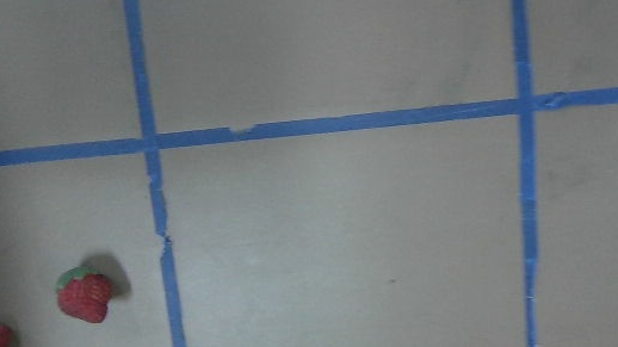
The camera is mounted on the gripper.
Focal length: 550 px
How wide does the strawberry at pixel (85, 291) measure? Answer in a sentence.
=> To grasp the strawberry at pixel (85, 291), the gripper must open about 3.3 cm.
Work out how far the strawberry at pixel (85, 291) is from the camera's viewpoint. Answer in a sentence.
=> The distance from the camera to the strawberry at pixel (85, 291) comes out to 36.4 cm.
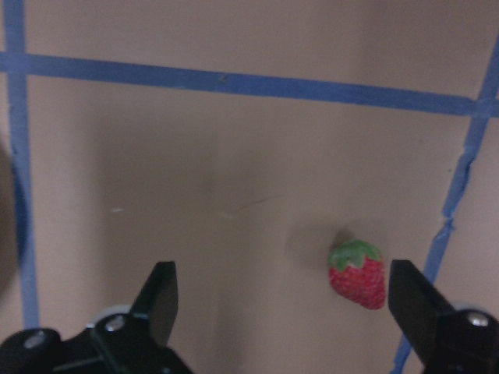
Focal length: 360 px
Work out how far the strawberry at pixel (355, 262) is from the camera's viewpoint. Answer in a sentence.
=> The distance from the camera to the strawberry at pixel (355, 262) comes out to 18.8 cm.
